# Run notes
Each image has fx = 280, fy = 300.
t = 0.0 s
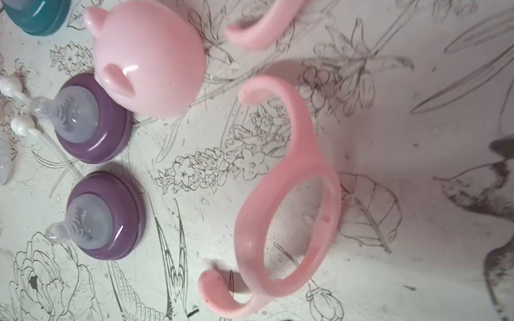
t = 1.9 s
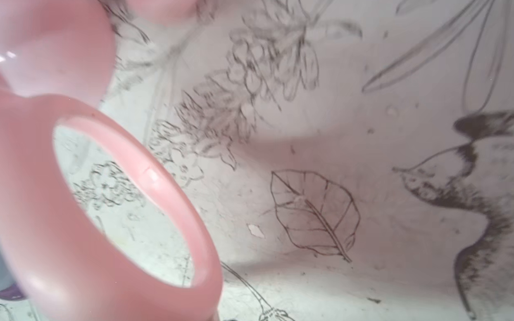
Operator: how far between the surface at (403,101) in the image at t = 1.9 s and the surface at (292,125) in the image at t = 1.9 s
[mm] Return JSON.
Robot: {"answer_mm": 44}
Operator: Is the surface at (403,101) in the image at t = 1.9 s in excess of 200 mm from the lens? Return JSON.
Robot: {"answer": false}
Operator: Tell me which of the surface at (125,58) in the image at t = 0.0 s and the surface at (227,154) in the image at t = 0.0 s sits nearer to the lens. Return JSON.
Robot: {"answer": "surface at (125,58) in the image at t = 0.0 s"}
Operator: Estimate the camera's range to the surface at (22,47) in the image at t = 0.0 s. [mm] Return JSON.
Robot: {"answer_mm": 247}
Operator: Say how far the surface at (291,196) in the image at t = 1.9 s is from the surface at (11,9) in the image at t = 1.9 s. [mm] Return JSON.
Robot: {"answer_mm": 142}
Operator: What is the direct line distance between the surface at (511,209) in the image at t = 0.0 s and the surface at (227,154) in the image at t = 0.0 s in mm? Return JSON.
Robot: {"answer_mm": 145}
